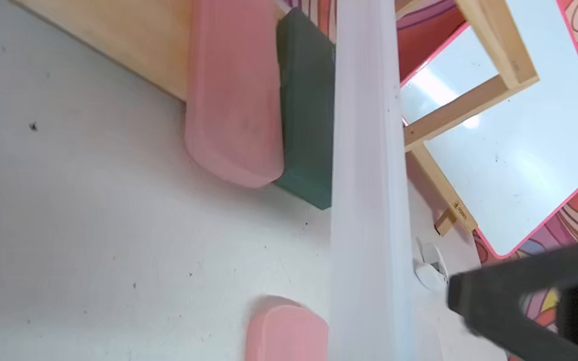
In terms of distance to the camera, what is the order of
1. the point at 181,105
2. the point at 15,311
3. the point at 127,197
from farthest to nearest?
the point at 181,105 → the point at 127,197 → the point at 15,311

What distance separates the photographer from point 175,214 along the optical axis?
0.301 metres

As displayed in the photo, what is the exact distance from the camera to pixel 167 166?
0.311 meters

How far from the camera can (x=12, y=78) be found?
262 millimetres

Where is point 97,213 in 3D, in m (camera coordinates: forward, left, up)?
(0.265, 0.102, -0.017)

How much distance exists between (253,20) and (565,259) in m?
0.329

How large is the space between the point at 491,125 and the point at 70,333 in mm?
539

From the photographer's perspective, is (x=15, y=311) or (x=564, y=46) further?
(x=564, y=46)

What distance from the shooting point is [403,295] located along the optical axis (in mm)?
98

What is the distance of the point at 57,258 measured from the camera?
242 mm

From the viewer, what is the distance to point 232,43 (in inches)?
13.53

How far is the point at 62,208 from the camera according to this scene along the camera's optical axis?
254mm

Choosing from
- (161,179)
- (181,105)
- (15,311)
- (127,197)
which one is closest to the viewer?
(15,311)

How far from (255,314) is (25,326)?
0.446ft

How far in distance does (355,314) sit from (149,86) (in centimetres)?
27.0

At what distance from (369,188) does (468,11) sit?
0.631 feet

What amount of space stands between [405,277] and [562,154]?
2.121 feet

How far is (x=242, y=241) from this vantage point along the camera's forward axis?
1.095 feet

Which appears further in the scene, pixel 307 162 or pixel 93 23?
pixel 307 162

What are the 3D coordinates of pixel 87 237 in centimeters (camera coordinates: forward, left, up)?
(25.6, 10.3, -2.9)

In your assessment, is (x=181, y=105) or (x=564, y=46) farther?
(x=564, y=46)

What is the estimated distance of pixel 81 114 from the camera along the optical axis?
11.06 inches

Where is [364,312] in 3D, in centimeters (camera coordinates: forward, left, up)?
(9.7, -1.9, -2.9)
